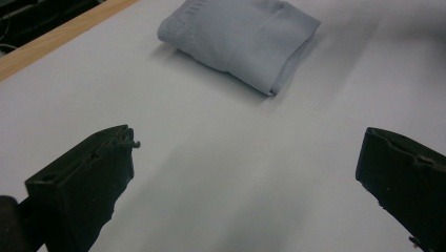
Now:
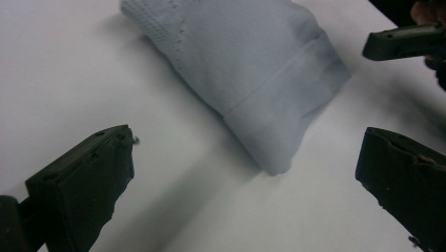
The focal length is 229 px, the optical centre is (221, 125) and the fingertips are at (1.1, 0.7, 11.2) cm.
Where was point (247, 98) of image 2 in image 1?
[236, 52]
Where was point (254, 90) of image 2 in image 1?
[239, 46]
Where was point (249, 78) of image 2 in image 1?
[234, 40]
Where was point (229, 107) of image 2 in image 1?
[228, 61]
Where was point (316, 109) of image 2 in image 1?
[298, 51]
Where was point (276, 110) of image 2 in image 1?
[260, 55]
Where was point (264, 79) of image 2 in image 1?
[244, 38]
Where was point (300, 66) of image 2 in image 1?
[271, 27]
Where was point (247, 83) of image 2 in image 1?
[234, 44]
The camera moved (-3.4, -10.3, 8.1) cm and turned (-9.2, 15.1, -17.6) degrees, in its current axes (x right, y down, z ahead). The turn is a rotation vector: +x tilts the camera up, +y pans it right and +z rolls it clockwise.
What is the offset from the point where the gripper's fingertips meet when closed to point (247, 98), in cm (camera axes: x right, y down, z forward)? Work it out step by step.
Same point in image 1: (236, 52)
Lens distortion: small
With the camera's turn undone = (236, 52) rotated by (9.2, -15.1, 17.6) degrees = (204, 8)
Disparity in y = 8 - 98 = -90 px
Pixels from centre = 8 - 125 = -117 px
Depth = (focal length · move down - pixels from centre · move ahead) / disparity = (229 · (-10.3) - (-117) · 8.1) / (-90) = (-2358.7 - (-947.7)) / (-90) = -1411 / (-90) = 15.7 cm
Right of the camera = (x - centre x) · depth / focal length = (247 - 221) · 15.7 / 229 = 1.8 cm
Down from the camera = (y - centre y) · depth / focal length = (98 - 125) · 15.7 / 229 = -1.9 cm
From the fingertips = (right, down, depth) - fingertips = (1.8, -1.9, 15.7) - (1.1, 0.7, 11.2) = (0.7, -2.6, 4.5) cm
Between the fingers? no
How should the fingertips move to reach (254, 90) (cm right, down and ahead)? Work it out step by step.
Same point in image 1: (239, 46)
Lens distortion: small
With the camera's turn undone = (239, 46) rotated by (9.2, -15.1, 17.6) degrees = (209, 3)
Disparity in y = 3 - 90 = -87 px
Pixels from centre = 3 - 125 = -122 px
Depth = (focal length · move down - pixels from centre · move ahead) / disparity = (229 · (-10.3) - (-122) · 8.1) / (-87) = (-2358.7 - (-988.2)) / (-87) = -1370.5 / (-87) = 15.8 cm
Right of the camera = (x - centre x) · depth / focal length = (254 - 221) · 15.8 / 229 = 2.3 cm
Down from the camera = (y - centre y) · depth / focal length = (90 - 125) · 15.8 / 229 = -2.4 cm
From the fingertips = (right, down, depth) - fingertips = (2.3, -2.4, 15.8) - (1.1, 0.7, 11.2) = (1.2, -3.1, 4.6) cm
Between the fingers? no
